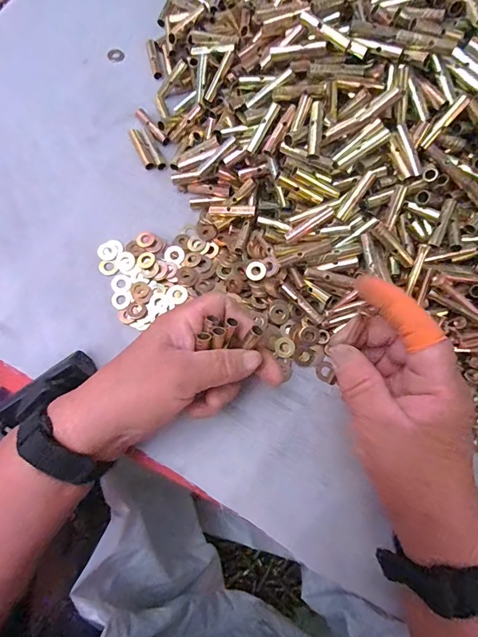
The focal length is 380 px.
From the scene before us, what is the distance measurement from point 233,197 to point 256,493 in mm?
243

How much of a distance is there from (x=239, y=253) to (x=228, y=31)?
214mm

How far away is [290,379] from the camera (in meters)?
0.310

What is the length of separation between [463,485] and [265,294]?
0.614ft

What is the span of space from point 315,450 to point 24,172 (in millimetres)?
347

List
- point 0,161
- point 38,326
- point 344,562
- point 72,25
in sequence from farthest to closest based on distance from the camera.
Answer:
point 72,25 > point 0,161 > point 38,326 > point 344,562

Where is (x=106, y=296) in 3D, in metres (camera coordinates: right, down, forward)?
(-0.113, -0.019, 0.321)

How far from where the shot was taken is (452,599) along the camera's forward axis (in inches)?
7.79

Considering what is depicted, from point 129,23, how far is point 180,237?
0.939ft

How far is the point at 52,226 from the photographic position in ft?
1.092

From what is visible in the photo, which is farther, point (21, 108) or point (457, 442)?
point (21, 108)

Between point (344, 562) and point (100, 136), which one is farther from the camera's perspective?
point (100, 136)

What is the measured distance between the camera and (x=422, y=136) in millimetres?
301

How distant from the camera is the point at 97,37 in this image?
40.9 centimetres

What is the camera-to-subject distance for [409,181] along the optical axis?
0.290 m

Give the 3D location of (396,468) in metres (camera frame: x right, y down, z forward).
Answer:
(0.083, 0.079, 0.199)

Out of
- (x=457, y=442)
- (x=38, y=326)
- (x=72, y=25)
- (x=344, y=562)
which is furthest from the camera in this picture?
(x=72, y=25)

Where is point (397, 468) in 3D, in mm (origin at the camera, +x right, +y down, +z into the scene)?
(83, 79, 199)

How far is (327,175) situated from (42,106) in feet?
0.911

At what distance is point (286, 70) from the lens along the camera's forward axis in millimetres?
301

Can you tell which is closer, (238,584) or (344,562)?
(344,562)

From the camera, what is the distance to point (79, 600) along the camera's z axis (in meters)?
0.314

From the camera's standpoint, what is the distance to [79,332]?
0.306 m
